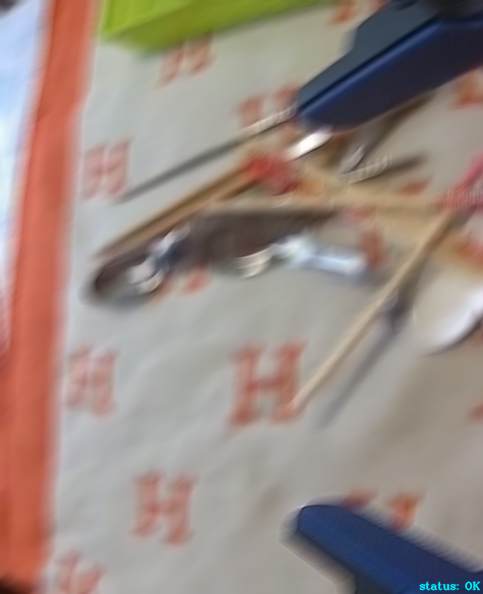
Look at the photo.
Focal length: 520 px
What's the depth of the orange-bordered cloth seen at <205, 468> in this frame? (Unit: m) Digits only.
0.319
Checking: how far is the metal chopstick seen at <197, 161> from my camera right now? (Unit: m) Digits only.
0.360
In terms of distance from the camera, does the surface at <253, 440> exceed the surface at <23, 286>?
No
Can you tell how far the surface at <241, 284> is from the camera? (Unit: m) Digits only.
0.329
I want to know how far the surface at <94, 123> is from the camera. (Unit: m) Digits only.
0.423
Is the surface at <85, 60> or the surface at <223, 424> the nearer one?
surface at <223, 424>
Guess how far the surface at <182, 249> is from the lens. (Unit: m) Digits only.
0.345
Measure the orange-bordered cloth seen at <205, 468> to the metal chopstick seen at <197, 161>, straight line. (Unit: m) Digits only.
0.210
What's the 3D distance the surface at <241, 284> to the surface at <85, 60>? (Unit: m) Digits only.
0.291
